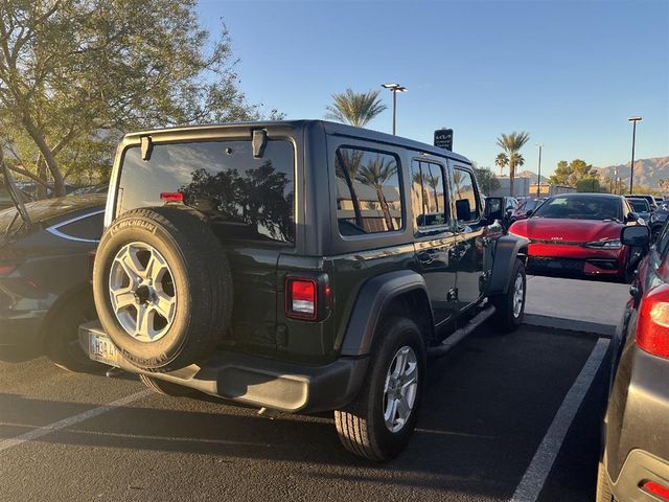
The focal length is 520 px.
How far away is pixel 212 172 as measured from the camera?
3061 millimetres

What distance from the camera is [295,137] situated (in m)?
2.73

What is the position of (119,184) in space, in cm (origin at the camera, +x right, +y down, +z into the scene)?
(-148, -46, 354)

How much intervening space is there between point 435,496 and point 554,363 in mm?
2591

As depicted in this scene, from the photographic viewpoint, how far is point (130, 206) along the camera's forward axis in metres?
3.47

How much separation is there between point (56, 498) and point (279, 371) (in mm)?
1384

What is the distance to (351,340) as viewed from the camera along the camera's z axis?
2.77 m

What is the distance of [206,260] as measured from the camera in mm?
2648

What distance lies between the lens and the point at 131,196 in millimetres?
3480

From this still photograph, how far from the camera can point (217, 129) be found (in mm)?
3006

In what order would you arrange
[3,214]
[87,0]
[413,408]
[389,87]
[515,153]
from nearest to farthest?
[413,408] → [3,214] → [87,0] → [389,87] → [515,153]

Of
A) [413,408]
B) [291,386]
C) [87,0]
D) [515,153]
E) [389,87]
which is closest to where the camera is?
[291,386]

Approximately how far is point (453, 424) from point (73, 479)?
2.43m

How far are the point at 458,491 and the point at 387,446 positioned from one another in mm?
458

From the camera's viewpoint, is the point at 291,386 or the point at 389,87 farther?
the point at 389,87

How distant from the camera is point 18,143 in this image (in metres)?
12.7

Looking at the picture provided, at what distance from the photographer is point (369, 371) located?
2914mm

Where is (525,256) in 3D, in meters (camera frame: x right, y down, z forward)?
(2.29, 0.07, 6.18)

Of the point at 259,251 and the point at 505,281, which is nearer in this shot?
the point at 259,251

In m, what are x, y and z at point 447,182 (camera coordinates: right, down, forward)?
(0.95, -0.58, 4.34)

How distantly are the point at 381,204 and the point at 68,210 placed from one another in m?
3.08

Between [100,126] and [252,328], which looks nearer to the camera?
[252,328]

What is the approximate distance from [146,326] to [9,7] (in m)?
9.22
